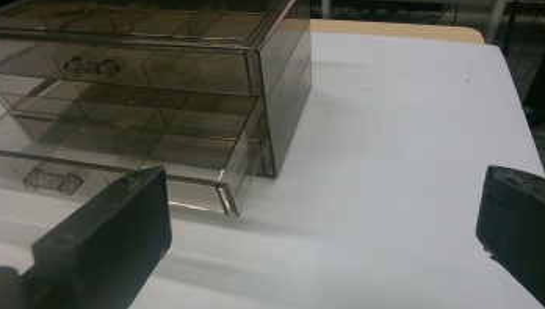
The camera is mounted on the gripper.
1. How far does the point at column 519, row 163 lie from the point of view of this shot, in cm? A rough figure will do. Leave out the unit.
24
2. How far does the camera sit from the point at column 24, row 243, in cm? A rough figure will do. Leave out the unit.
23
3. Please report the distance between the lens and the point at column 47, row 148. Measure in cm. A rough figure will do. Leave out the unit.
28
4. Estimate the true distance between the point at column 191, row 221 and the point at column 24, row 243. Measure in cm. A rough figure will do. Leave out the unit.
11
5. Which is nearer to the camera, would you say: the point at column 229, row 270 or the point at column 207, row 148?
point at column 229, row 270
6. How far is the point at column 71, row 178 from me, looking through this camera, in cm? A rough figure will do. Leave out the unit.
20
